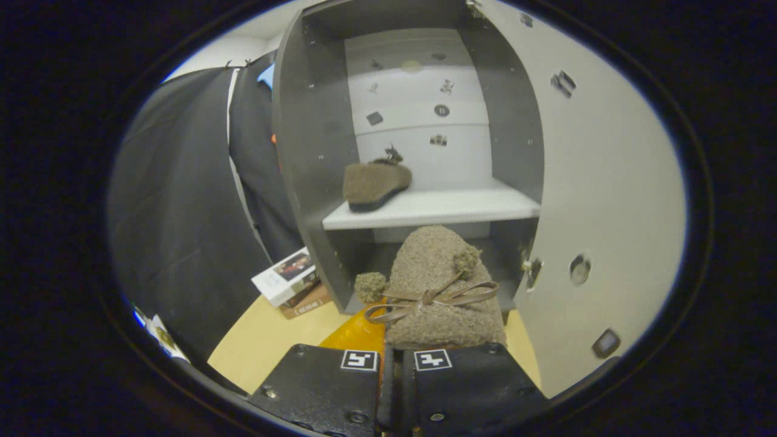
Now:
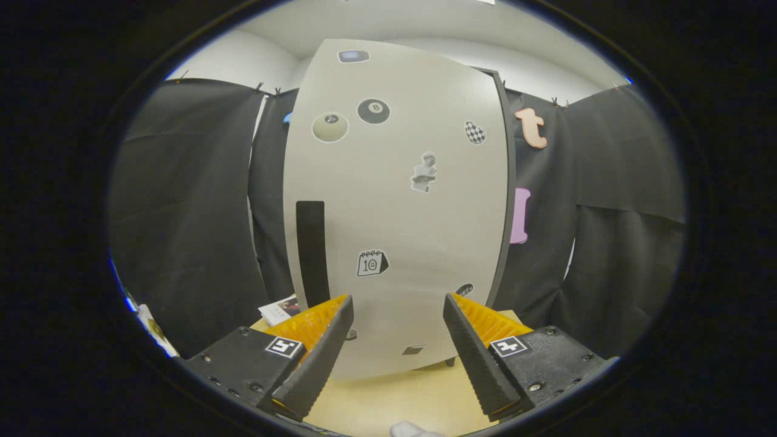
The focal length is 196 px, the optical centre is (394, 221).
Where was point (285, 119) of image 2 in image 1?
[259, 78]
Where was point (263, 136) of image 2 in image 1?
[239, 102]
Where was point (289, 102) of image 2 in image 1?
[261, 66]
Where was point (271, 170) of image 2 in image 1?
[251, 127]
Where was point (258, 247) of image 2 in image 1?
[253, 213]
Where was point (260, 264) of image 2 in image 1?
[259, 232]
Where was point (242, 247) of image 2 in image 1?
[234, 216]
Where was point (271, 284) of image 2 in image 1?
[274, 250]
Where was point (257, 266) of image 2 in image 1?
[256, 235]
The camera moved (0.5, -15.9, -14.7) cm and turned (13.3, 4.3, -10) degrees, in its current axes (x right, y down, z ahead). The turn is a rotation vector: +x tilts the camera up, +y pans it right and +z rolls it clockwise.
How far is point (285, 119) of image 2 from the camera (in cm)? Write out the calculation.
Match in image 1: (259, 78)
Lens distortion: too large to triangulate
Depth by eye: about 77.1 cm
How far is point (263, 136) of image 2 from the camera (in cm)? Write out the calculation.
Match in image 1: (239, 102)
Lens distortion: too large to triangulate
Depth by eye: about 78.0 cm
